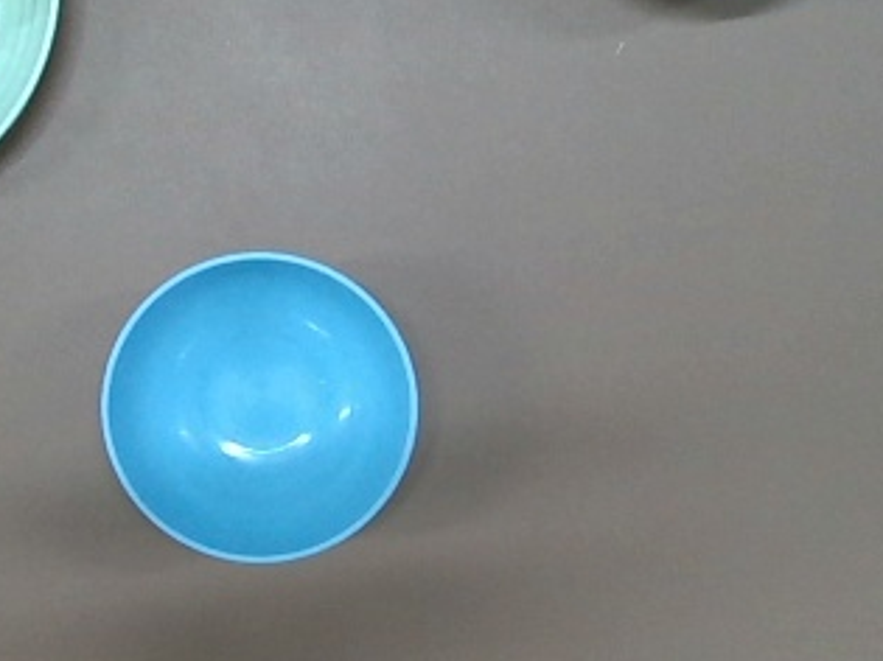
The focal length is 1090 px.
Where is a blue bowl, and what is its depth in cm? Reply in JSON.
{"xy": [259, 393], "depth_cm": 49.7}
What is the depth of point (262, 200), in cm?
50.2
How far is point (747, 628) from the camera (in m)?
0.536
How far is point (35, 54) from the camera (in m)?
0.472
